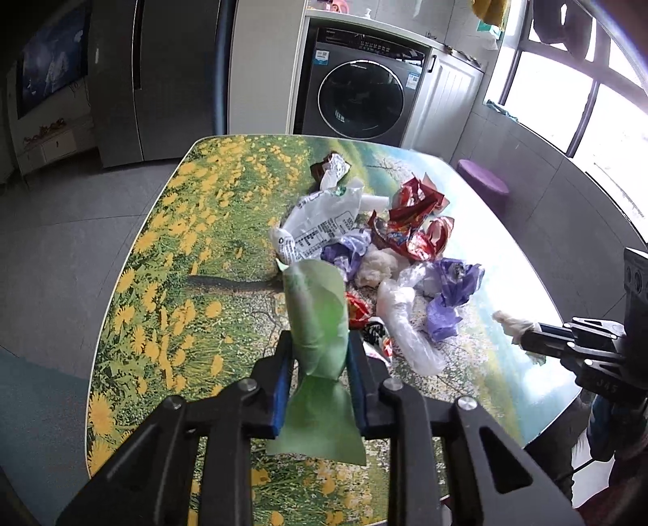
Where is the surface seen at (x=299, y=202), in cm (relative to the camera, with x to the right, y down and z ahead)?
(-1.9, -6.3, 21.7)

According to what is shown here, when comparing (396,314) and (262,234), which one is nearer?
(396,314)

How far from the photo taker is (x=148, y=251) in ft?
0.727

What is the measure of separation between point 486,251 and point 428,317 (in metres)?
0.212

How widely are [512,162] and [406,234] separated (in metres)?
1.250

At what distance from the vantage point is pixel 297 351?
0.105 m

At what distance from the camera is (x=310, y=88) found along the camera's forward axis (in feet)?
3.379

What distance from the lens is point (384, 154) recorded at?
1.533 feet

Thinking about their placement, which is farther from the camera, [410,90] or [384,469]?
[410,90]

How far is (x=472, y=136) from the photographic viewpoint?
3.835 feet

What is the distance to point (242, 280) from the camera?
21.8 centimetres

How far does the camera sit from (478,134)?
3.647 ft

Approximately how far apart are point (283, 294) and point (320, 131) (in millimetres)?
1290

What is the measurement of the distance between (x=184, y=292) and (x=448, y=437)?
0.218 m

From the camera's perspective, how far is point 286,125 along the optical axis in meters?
1.128

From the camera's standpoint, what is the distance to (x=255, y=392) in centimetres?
7.5

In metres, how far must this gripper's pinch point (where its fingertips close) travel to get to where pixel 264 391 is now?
0.057

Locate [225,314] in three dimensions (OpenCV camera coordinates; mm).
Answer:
(-79, 34, 193)

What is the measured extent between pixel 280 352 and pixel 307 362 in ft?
0.040

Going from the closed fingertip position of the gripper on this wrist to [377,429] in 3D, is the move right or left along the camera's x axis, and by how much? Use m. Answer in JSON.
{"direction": "right", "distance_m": 0.018}

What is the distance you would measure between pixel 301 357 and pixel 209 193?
279mm

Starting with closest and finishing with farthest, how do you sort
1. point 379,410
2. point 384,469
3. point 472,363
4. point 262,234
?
point 379,410, point 384,469, point 472,363, point 262,234

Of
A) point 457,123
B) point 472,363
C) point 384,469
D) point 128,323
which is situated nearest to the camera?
point 384,469

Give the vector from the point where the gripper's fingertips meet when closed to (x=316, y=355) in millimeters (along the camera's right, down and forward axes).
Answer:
(-1, 0, -31)

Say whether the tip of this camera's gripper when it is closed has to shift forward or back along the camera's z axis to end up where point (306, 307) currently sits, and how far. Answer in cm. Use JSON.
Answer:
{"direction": "back", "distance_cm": 2.9}

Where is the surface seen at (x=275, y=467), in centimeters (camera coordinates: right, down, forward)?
(-3.0, 12.8, 12.5)

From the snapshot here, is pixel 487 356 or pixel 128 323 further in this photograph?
pixel 487 356
